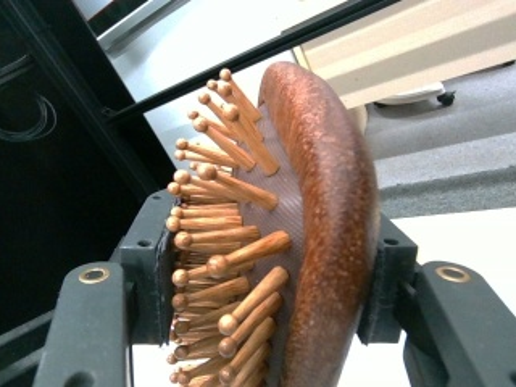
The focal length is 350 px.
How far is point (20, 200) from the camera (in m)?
1.24
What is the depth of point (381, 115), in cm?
177.7
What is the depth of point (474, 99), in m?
1.50
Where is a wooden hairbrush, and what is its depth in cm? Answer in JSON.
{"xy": [273, 221], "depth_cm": 8.8}
